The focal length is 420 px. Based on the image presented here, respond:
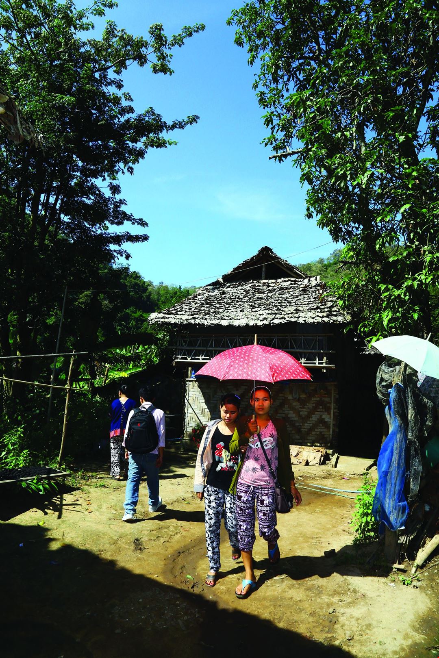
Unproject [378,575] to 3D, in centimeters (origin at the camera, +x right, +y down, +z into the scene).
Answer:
(175, 271, 466)

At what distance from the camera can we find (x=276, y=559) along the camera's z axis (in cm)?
512

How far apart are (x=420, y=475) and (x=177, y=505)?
14.9 feet

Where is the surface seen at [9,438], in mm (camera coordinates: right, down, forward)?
(-4743, 2484, 9586)

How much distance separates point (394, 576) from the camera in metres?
4.59

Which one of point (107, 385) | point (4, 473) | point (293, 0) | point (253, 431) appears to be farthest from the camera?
point (107, 385)

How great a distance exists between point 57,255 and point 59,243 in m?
0.53

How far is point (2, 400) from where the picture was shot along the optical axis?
38.1ft

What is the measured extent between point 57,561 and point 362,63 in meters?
10.6

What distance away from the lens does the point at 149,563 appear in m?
5.26

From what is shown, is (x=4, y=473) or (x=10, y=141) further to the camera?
(x=10, y=141)

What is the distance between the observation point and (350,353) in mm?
17469

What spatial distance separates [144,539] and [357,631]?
3.18 m

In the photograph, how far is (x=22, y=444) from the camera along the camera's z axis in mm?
9531

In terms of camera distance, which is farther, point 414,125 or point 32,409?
point 32,409

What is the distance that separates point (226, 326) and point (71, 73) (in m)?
8.82

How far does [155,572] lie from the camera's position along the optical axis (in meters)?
5.03

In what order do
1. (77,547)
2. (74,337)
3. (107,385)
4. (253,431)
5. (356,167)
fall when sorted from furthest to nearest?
(107,385) → (74,337) → (356,167) → (77,547) → (253,431)

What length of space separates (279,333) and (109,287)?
577 centimetres

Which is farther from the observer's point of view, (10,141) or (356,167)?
(10,141)

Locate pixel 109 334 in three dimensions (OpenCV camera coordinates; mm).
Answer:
(-3814, 184, 14742)

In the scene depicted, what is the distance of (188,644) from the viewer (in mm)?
3707

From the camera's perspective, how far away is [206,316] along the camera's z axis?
47.2ft
